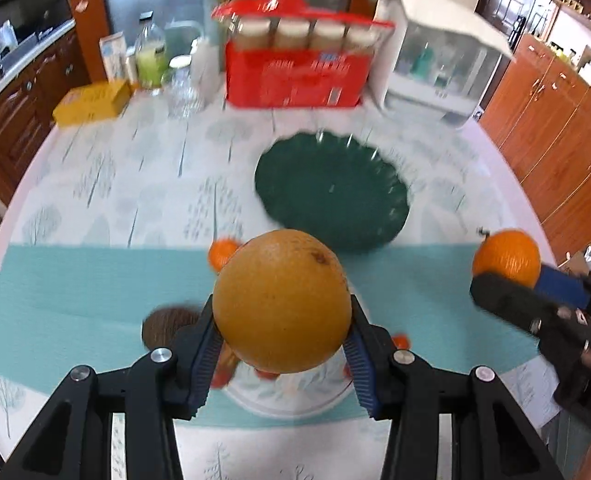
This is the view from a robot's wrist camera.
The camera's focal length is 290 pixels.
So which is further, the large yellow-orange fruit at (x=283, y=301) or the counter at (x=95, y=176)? counter
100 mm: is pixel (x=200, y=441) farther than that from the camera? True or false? true
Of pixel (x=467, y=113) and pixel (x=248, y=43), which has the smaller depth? pixel (x=248, y=43)
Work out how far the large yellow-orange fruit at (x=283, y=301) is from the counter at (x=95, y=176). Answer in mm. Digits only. 492
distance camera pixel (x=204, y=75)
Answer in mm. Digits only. 512
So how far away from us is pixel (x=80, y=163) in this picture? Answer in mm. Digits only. 417
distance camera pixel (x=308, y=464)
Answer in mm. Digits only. 248
